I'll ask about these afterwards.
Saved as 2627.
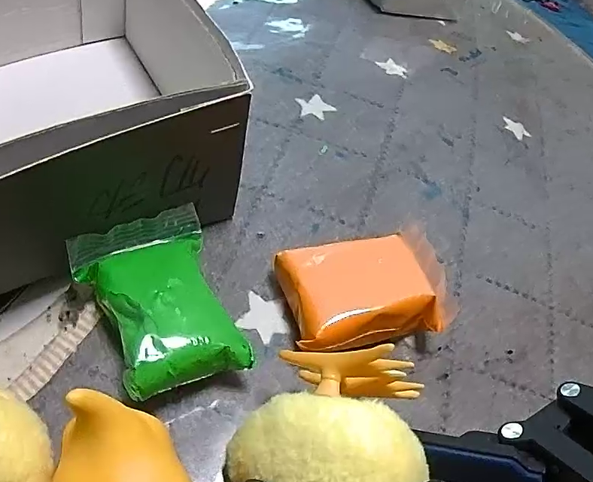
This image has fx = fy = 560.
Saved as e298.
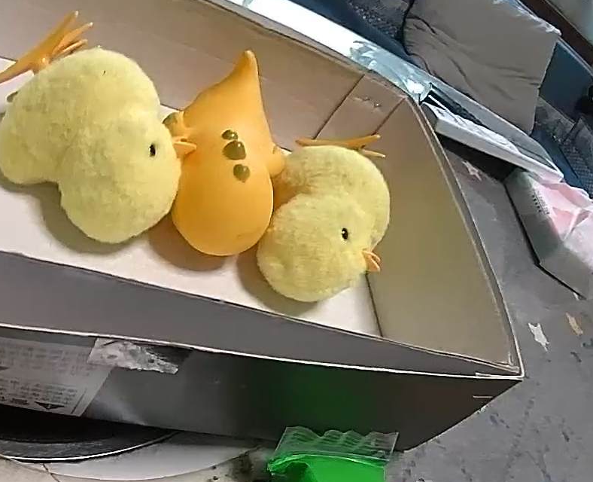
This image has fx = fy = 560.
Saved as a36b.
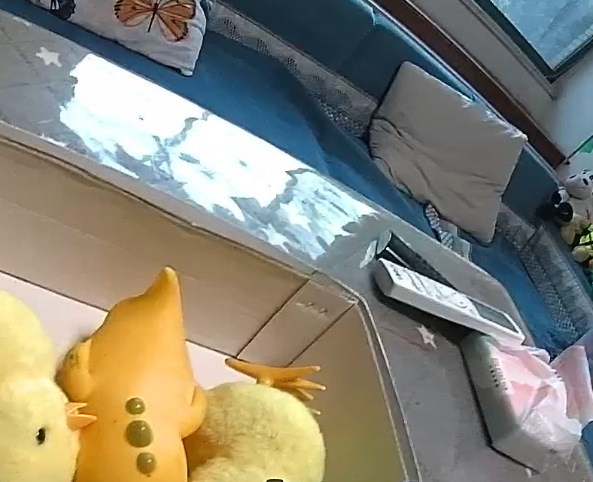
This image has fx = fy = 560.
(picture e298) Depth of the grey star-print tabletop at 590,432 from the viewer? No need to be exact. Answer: Approx. 34 cm.
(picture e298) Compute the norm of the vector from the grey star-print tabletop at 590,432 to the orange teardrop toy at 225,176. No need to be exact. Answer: Approx. 31 cm.
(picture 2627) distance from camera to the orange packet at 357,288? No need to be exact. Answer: Approx. 22 cm.
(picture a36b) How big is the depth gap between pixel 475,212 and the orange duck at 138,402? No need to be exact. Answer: Approx. 178 cm.
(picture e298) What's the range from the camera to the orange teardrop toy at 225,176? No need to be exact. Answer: Approx. 21 cm.
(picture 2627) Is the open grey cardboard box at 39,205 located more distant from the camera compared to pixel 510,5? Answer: No.
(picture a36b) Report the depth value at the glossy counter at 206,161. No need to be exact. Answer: Approx. 42 cm.
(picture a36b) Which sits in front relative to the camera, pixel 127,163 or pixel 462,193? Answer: Pixel 127,163.
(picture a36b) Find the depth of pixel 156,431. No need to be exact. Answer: Approx. 17 cm.
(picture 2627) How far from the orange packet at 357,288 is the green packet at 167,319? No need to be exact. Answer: Approx. 8 cm.
